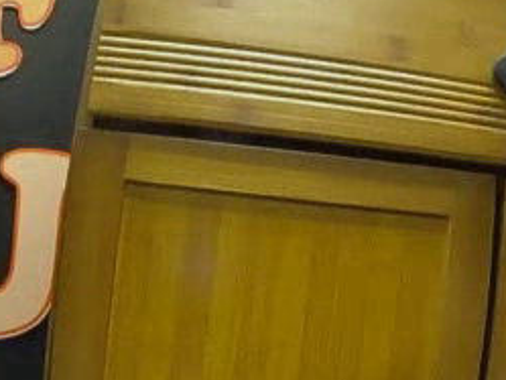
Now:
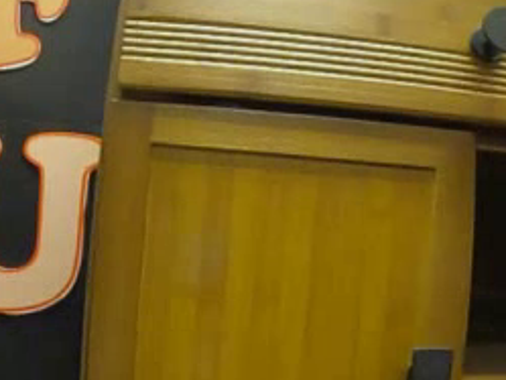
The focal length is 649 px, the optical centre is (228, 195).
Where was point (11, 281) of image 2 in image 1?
out of view
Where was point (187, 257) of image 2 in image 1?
[163, 309]
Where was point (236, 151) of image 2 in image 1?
[222, 190]
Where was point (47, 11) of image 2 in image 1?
[30, 18]
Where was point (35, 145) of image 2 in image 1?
[12, 161]
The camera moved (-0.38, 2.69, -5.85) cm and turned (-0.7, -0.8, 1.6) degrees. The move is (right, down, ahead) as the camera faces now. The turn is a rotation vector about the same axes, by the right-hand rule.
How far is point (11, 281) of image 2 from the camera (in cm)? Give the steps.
Match in image 1: out of view, so can't triangulate
Depth by eye ≈ 99.0 cm
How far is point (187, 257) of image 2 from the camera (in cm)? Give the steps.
Match in image 1: (163, 309)
Lens distortion: too large to triangulate
Depth by eye ≈ 45.8 cm
